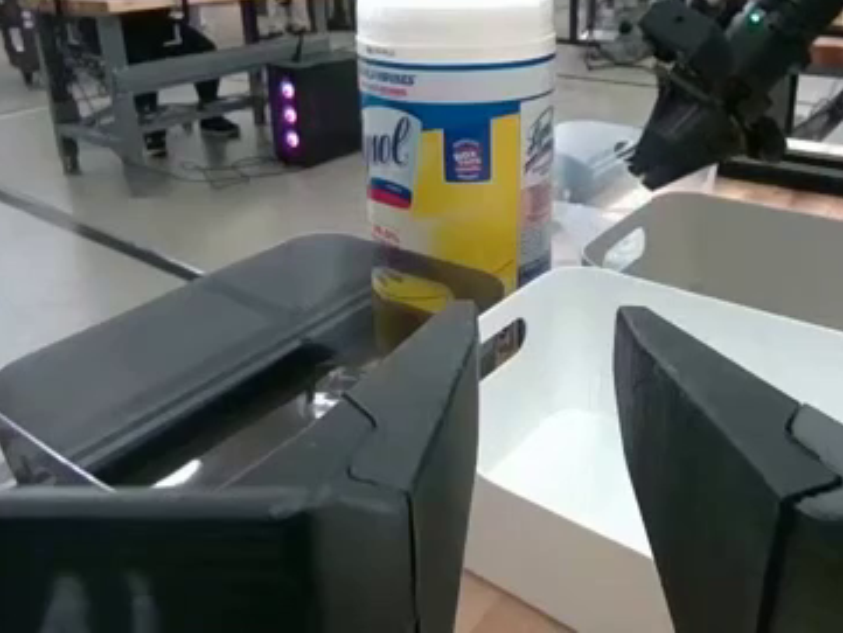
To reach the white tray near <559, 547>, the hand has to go right.
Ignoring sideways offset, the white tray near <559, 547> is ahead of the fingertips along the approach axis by 11.2 centimetres.
